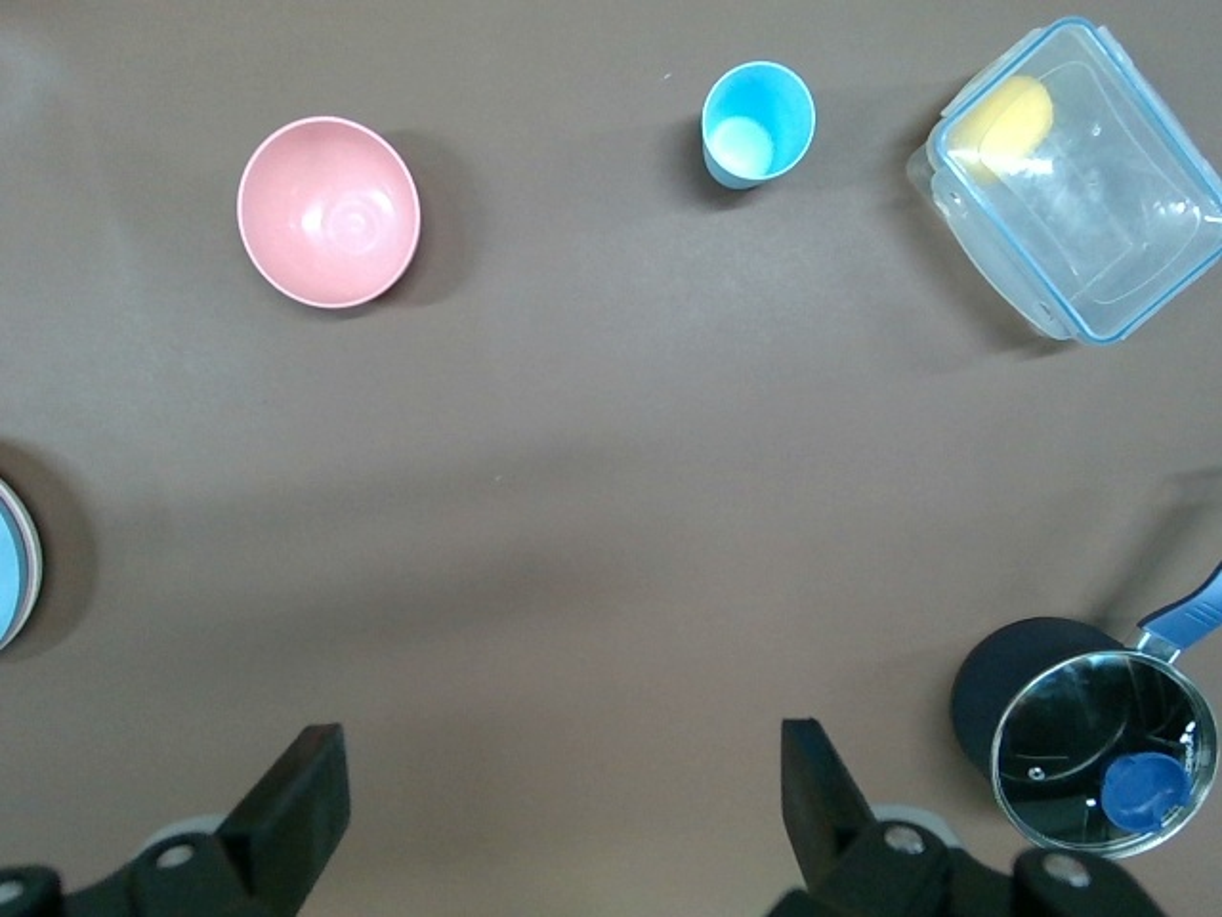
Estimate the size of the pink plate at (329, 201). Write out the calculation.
True size ≈ 13.7 cm
Opposite edges: (328, 117), (328, 306)
Apparent size = 306 - 117 = 189 px
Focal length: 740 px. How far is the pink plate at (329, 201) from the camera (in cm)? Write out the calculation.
Distance = focal length · true size / apparent size = 740 · 13.7 / 189 = 53.6 cm
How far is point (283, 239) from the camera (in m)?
0.568
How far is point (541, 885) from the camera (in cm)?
67.1
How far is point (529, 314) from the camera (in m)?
0.602
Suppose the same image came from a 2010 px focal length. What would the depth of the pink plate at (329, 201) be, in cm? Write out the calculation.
Distance = focal length · true size / apparent size = 2010 · 13.7 / 189 = 145.7 cm
